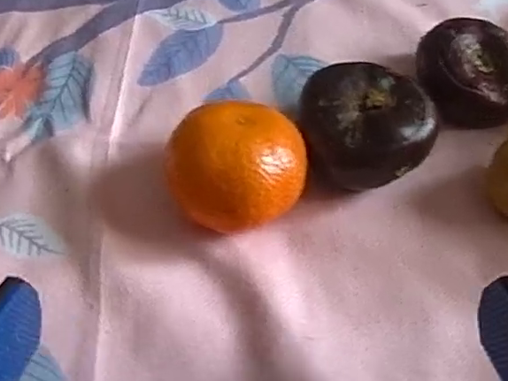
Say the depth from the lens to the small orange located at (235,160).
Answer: 5.3 in.
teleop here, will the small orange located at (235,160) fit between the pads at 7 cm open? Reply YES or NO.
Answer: YES.
